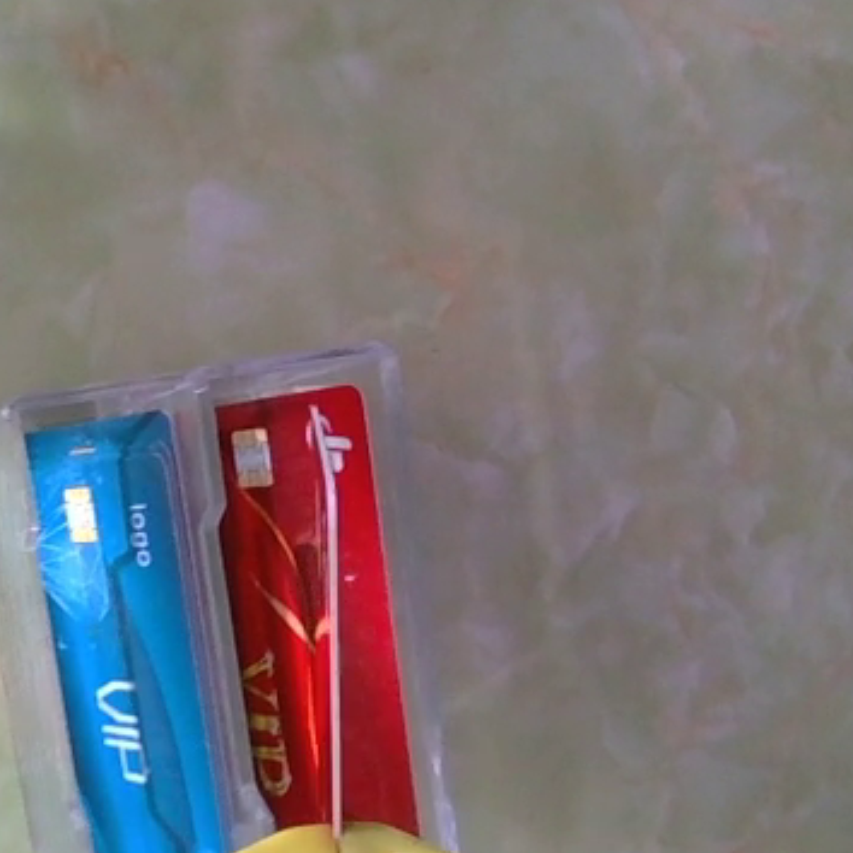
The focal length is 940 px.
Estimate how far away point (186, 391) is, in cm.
16.5
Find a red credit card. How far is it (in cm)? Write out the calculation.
Position in the image: (280, 442)
Edges: (286, 397), (332, 775)
Size in the image = sqrt((332 - 286)^2 + (775 - 397)^2) = 381 px
Real size: about 6.7 cm
Depth = focal length * real size / size in the image = 940 * 6.7 / 381 = 16.5 cm
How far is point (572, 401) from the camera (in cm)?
22.8
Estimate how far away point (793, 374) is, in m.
0.236
